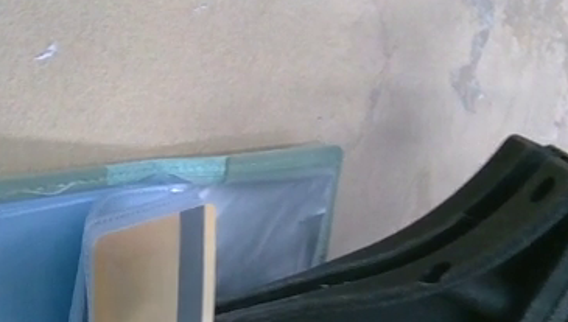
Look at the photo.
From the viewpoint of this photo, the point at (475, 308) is 18cm away.
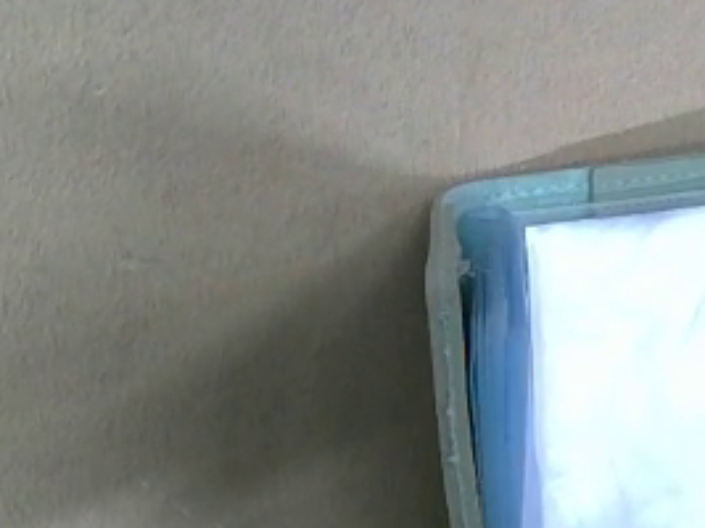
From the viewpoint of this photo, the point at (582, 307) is 19cm away.
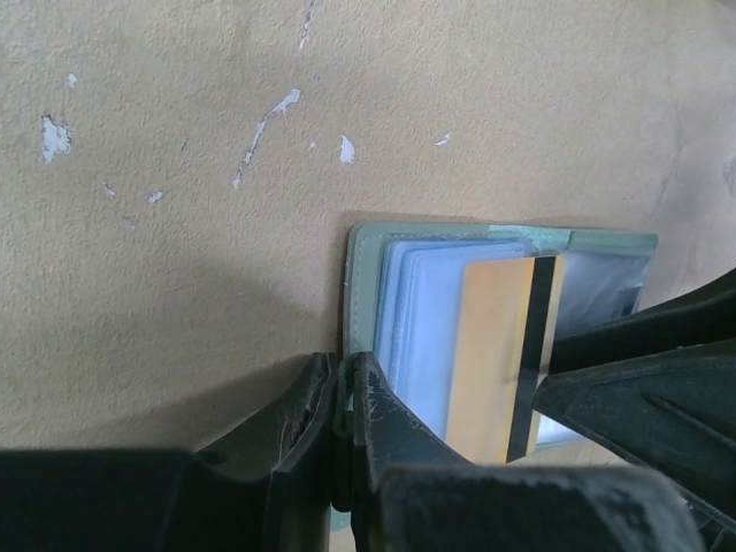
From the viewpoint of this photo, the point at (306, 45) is 13cm away.
